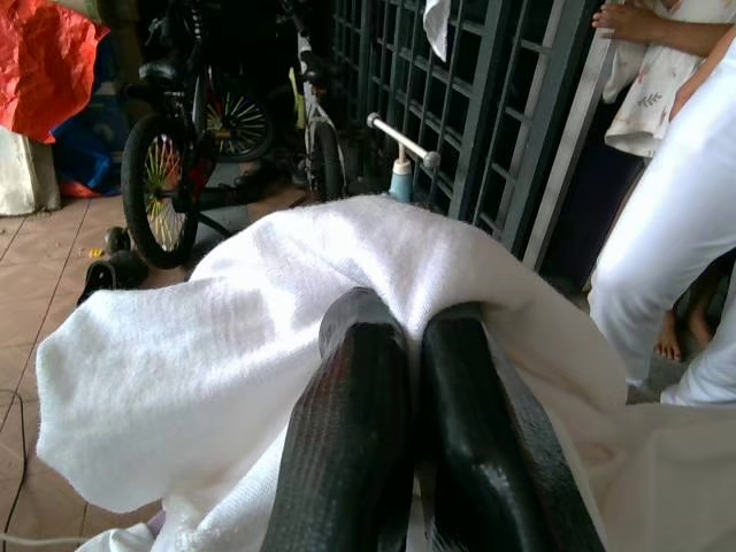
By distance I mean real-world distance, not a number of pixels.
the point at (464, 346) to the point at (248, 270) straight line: 6.6 cm
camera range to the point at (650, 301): 80.8 cm
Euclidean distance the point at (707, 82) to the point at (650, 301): 35.6 cm
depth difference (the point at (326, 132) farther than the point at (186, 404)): 125.6 cm
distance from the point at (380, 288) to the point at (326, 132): 135.4 cm
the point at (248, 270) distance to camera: 11.5 cm
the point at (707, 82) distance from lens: 66.1 cm
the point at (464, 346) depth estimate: 6.7 cm
